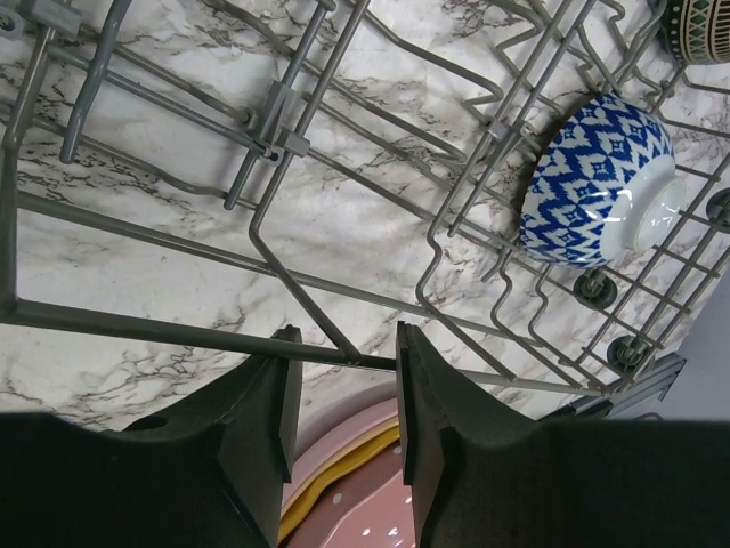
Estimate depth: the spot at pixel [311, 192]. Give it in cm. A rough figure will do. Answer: 21cm.
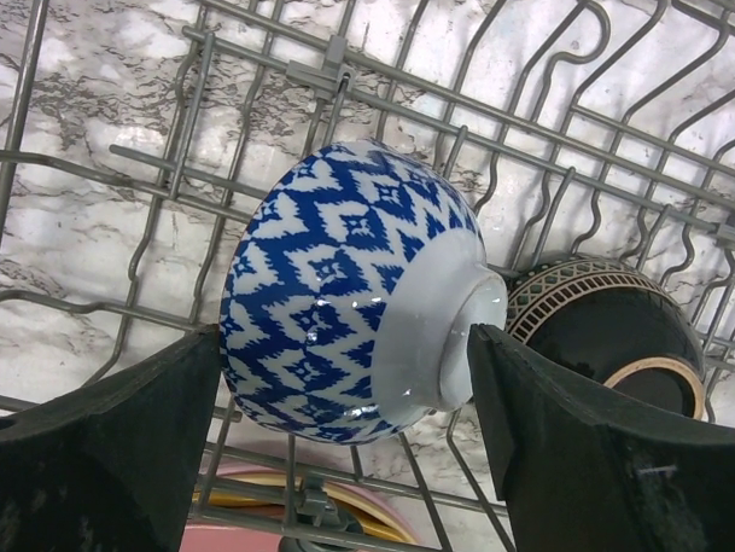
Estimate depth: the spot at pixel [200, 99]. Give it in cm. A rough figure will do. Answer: 21cm.
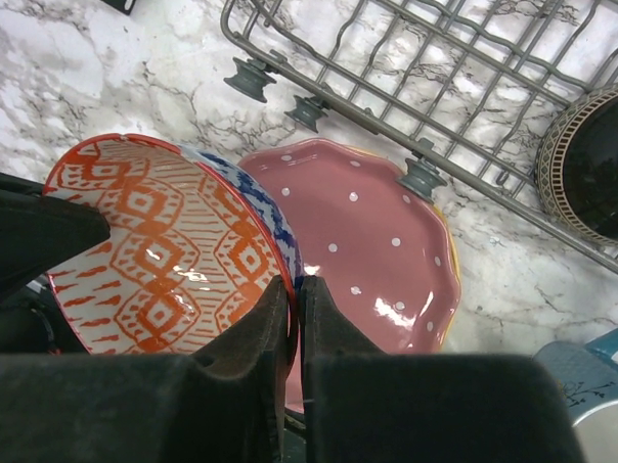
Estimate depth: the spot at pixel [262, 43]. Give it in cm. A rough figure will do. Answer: 33cm.
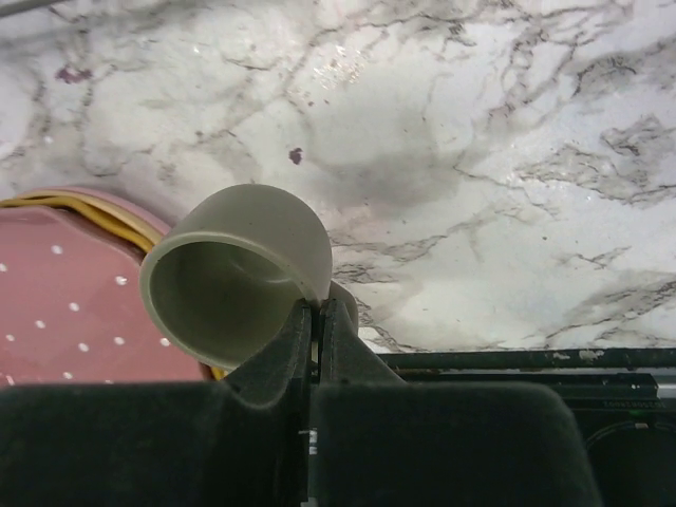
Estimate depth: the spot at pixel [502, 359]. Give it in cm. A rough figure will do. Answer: 27cm.
